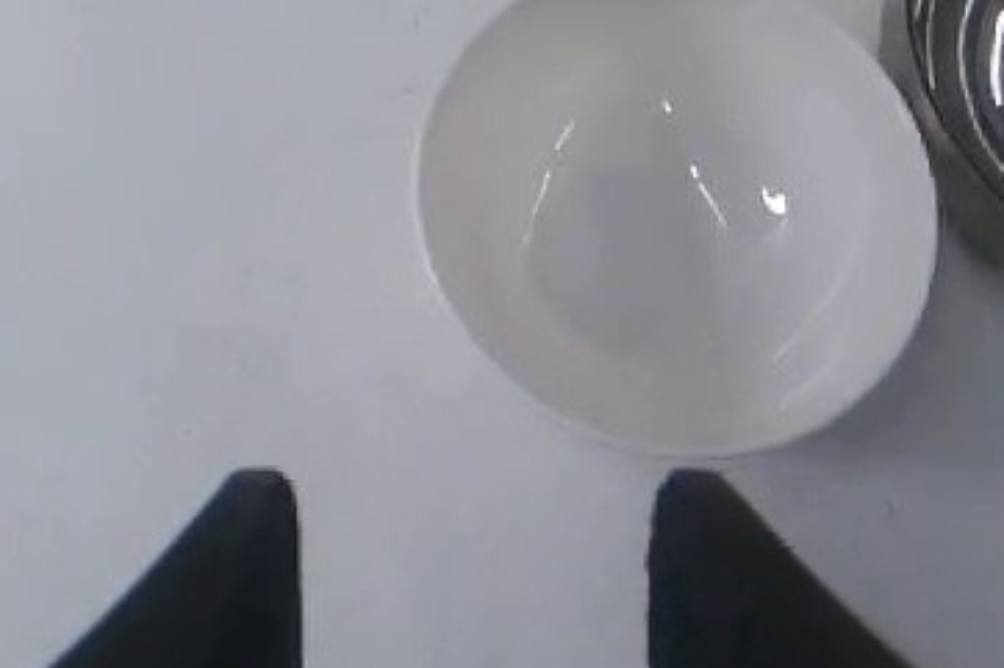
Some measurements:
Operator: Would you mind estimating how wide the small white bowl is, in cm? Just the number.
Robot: 11.1
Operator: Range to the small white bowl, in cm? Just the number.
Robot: 34.1
